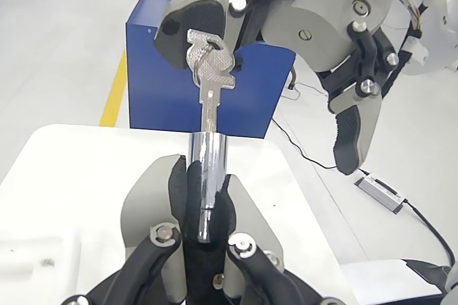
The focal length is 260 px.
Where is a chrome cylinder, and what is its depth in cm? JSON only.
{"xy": [207, 146], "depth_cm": 11.9}
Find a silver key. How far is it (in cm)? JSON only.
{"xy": [209, 56], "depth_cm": 13.3}
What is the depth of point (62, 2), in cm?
327.9
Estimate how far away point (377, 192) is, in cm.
155.7
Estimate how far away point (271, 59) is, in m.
0.616
